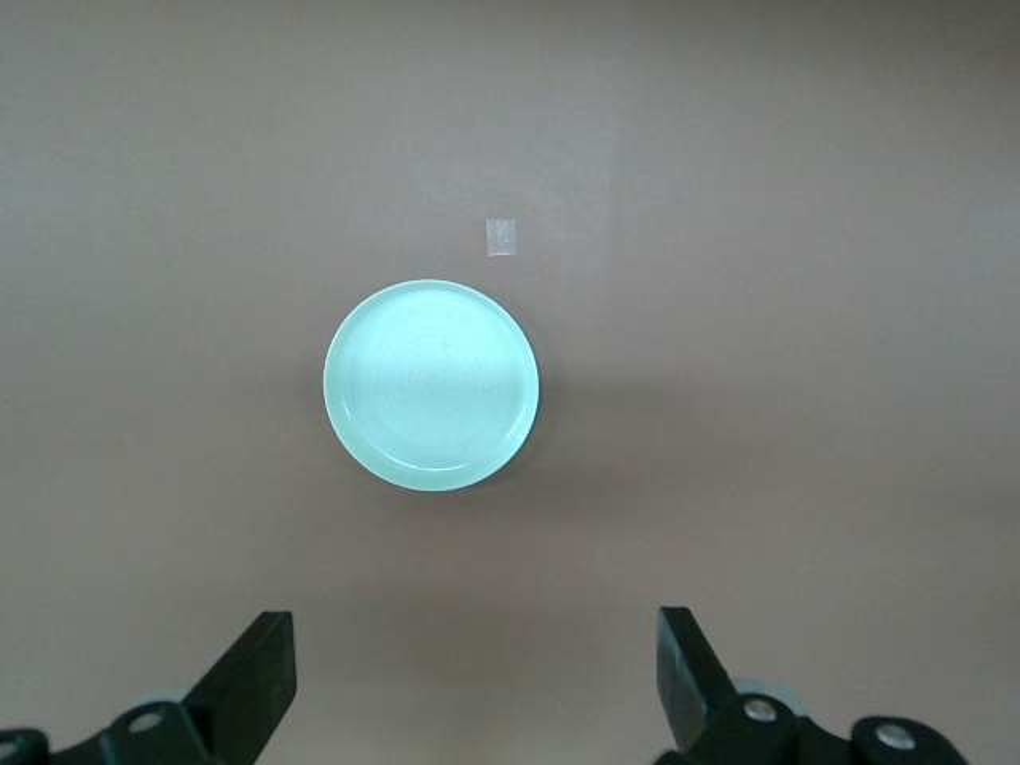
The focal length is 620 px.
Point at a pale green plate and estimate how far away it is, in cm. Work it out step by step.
Pixel: (431, 381)
Endpoints: (324, 385), (537, 385)
Span in the image = 537 - 324 = 213 px
Actual span ≈ 18.4 cm
Distance from the camera = focal length * actual span / span in the image = 620 * 18.4 / 213 = 53.6 cm
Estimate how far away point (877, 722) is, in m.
0.100
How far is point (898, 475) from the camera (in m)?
0.556
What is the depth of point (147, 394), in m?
0.544
